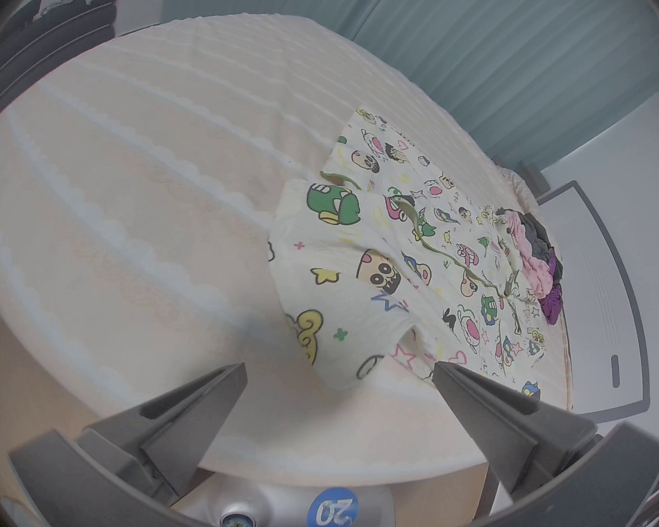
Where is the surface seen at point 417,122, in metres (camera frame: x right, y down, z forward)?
(0.241, -0.398, 0.478)

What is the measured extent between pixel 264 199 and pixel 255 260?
58 mm

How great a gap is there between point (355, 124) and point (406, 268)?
244mm

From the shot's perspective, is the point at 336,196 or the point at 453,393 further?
the point at 336,196

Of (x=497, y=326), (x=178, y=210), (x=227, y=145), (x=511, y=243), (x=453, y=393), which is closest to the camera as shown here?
(x=453, y=393)

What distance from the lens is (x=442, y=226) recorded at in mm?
284

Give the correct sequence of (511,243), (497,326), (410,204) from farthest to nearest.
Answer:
(511,243) > (497,326) > (410,204)

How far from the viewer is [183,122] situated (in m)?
0.155

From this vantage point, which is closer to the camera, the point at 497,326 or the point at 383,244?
the point at 383,244

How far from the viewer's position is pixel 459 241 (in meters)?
0.292

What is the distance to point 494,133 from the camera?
3.502 ft

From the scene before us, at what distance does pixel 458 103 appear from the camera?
998 mm

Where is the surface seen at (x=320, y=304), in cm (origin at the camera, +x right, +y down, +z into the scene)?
(-0.6, 2.8, 13.8)

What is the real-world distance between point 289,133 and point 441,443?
1.237 ft

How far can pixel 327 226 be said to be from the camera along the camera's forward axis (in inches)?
6.54

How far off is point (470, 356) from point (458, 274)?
11.2 cm

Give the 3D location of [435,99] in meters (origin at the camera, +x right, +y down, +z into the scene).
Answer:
(0.688, -1.087, 1.034)

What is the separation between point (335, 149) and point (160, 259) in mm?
212

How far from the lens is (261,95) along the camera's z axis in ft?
0.728

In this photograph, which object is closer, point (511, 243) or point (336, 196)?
point (336, 196)

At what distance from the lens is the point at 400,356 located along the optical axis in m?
0.164

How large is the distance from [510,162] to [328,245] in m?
2.011

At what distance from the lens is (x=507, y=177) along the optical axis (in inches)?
38.95
